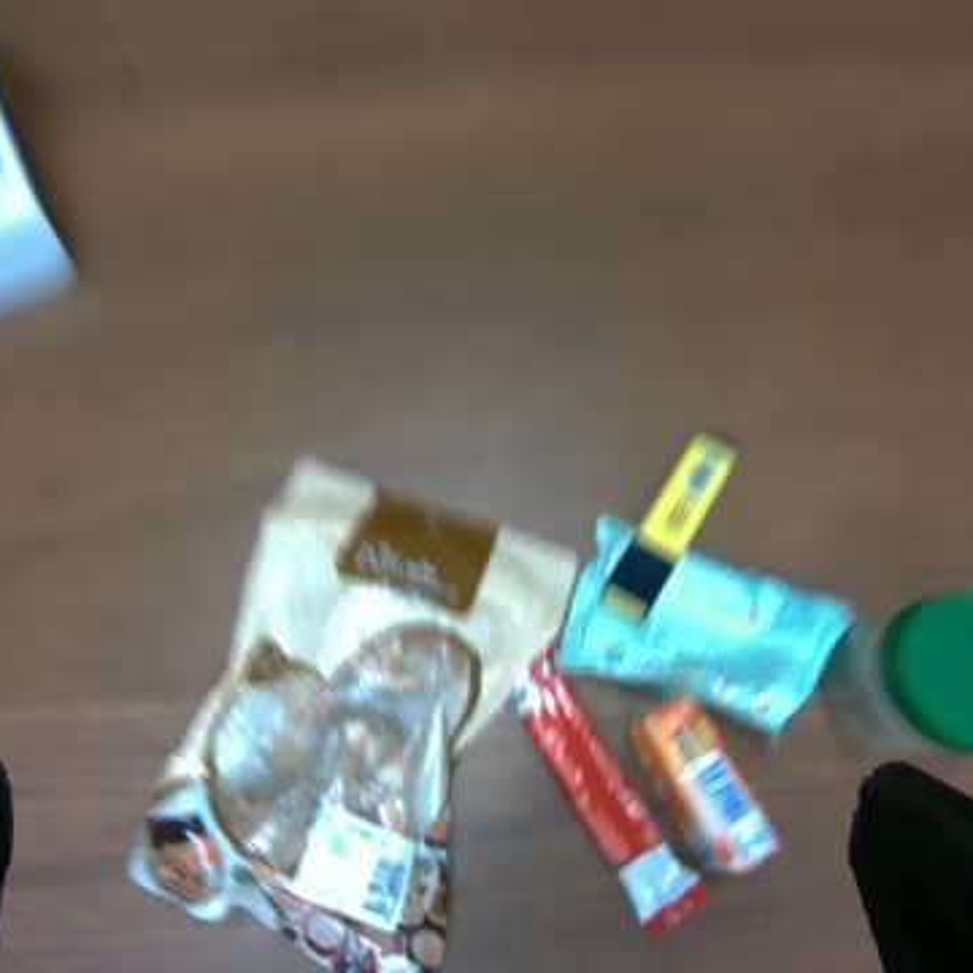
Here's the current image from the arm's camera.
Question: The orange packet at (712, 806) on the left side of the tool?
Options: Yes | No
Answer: No

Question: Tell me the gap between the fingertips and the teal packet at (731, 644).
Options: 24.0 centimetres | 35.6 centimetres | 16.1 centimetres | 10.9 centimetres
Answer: 35.6 centimetres

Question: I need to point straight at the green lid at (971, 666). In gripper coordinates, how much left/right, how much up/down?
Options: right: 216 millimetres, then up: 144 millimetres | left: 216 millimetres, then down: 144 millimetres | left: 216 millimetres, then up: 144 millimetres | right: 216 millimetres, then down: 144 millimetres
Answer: right: 216 millimetres, then down: 144 millimetres

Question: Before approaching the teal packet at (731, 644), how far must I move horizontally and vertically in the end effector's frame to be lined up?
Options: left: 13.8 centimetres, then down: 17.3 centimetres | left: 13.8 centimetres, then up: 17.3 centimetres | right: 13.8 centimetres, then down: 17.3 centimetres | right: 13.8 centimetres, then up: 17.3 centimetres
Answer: right: 13.8 centimetres, then down: 17.3 centimetres

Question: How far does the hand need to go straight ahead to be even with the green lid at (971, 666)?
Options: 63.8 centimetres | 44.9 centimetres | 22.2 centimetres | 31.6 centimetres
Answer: 22.2 centimetres

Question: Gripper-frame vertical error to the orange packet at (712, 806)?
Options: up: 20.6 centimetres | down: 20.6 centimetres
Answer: down: 20.6 centimetres

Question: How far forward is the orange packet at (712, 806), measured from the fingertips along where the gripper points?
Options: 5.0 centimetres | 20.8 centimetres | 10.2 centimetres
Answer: 20.8 centimetres

